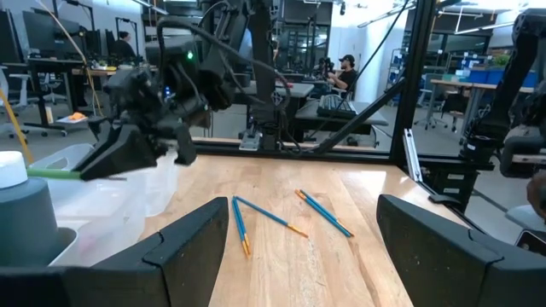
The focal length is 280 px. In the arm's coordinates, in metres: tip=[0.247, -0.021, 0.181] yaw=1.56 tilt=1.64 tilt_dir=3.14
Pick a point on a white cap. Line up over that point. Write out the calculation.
White cap: pixel (14, 177)
Where the gripper would land: below the image
Error right in the image ~ -0.213 m
Error up in the image ~ 0.099 m
Image right, in the arm's axes = (cos(yaw), sin(yaw)) = (cos(1.56), sin(1.56)) = (0.011, 1.000)
Image up, in the arm's axes = (-sin(yaw), cos(yaw)) = (-1.000, 0.011)
Move = error right * image right + error up * image up = -0.213 * (0.011, 1.000) + 0.099 * (-1.000, 0.011) = (-0.101, -0.212) m
New position = tip + move = (0.247, -0.021) + (-0.101, -0.212) = (0.146, -0.233) m
Length of the move = sqrt((-0.101)**2 + (-0.212)**2) = 0.235 m
Already lined up (within 0.02 m)? 0.235 >= 0.02, so no
